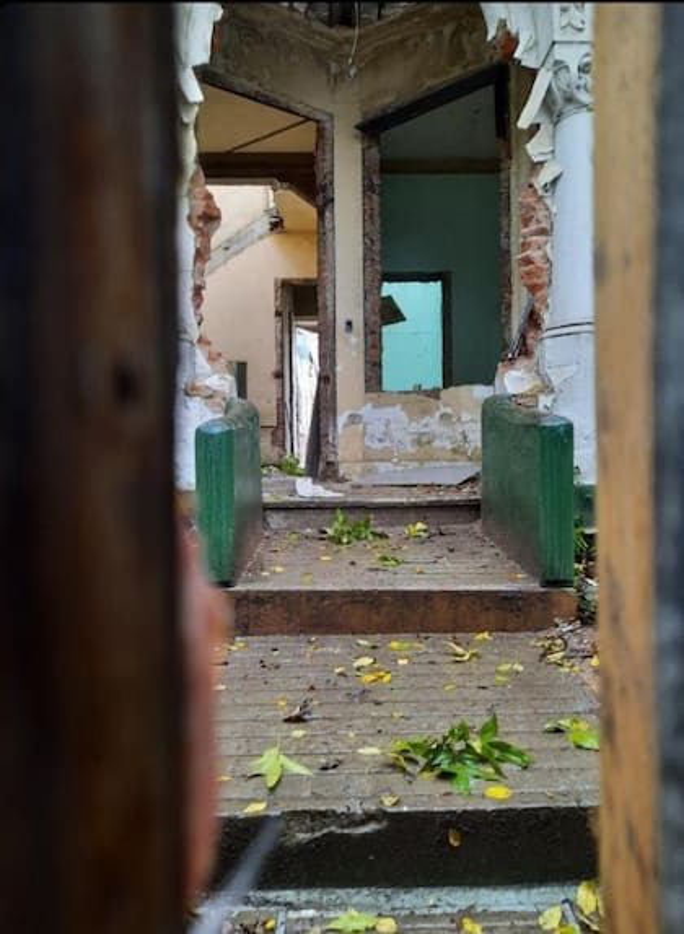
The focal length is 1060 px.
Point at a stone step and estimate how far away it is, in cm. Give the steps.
Location: (370, 783)
Opposite edges: (220, 741), (595, 786)
Size in pixels = √((595 − 220)² + (786 − 741)²) = 378 px
Actual size ≈ 134.0 cm
Depth = focal length × actual size / size in pixels = 1060 × 134.0 / 378 = 375.8 cm
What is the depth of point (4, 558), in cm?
235.1
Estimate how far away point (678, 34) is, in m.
2.425
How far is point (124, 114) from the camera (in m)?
2.355
